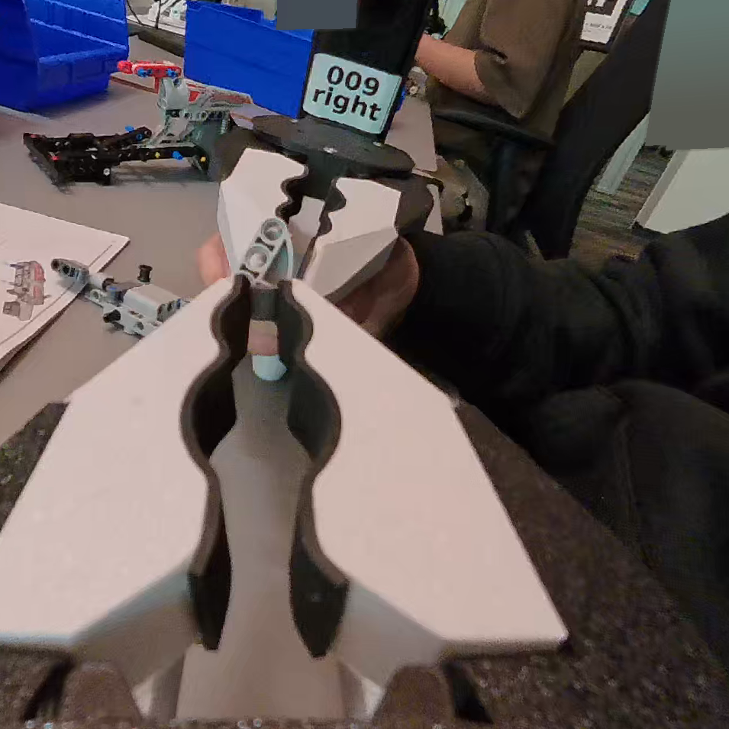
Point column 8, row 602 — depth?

About 6.2 centimetres.

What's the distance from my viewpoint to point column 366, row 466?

About 8.7 centimetres.

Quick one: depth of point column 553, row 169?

About 137.2 centimetres.

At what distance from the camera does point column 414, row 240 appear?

About 34.3 centimetres.

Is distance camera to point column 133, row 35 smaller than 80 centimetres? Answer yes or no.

No.

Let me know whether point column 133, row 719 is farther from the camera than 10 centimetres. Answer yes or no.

No.

